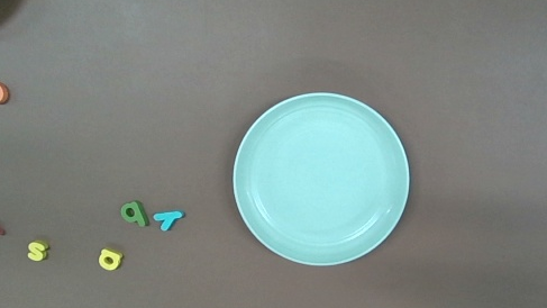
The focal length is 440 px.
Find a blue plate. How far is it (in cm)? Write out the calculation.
Location: (320, 180)
Edges: (234, 179), (408, 179)
Size in the image = 408 − 234 = 174 px
True size ≈ 19.6 cm
Depth = focal length × true size ÷ size in the image = 440 × 19.6 ÷ 174 = 49.6 cm
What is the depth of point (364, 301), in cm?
54.7
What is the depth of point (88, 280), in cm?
55.5
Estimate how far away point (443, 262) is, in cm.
53.2
